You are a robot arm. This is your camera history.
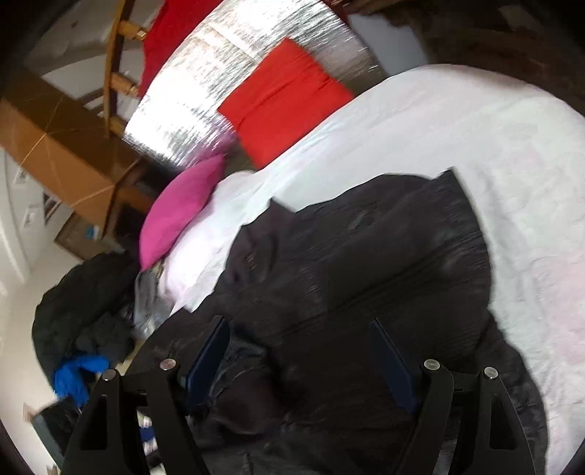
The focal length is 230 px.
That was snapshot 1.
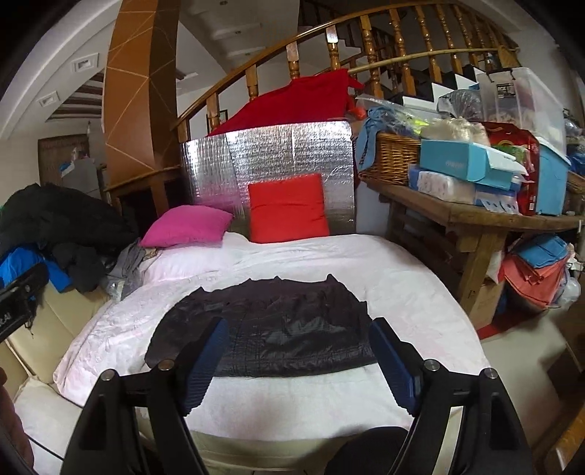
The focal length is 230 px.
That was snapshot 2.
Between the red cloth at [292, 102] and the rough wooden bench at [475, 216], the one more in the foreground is the rough wooden bench.
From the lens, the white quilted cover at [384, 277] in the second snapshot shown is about 69 cm away.
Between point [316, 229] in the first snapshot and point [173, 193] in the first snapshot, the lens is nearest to point [316, 229] in the first snapshot.
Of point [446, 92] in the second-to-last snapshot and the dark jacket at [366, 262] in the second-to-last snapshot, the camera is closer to the dark jacket at [366, 262] in the second-to-last snapshot.
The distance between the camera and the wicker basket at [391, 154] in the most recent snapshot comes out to 77 cm.
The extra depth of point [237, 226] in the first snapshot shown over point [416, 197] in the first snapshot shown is 39 cm.
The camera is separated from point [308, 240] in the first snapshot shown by 26 cm.
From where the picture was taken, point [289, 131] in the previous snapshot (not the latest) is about 59 cm away.
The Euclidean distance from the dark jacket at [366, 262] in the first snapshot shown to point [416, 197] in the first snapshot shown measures 7 cm.
